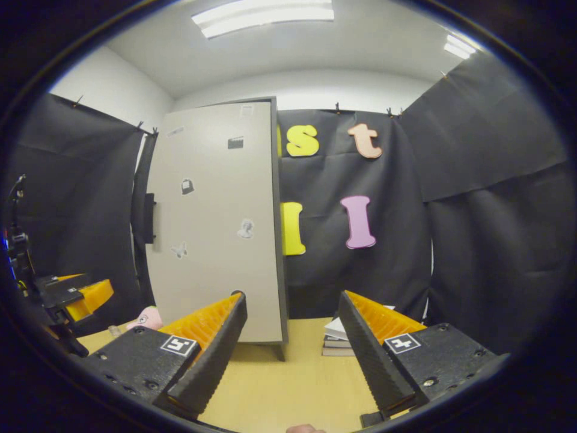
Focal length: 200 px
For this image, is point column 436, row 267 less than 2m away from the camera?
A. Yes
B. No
A.
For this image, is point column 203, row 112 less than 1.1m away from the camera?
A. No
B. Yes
B.
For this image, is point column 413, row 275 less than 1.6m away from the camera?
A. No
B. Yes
B.
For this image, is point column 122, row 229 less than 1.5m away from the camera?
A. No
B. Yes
B.
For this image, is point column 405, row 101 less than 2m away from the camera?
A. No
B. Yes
B.
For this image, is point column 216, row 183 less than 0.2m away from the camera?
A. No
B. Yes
A.
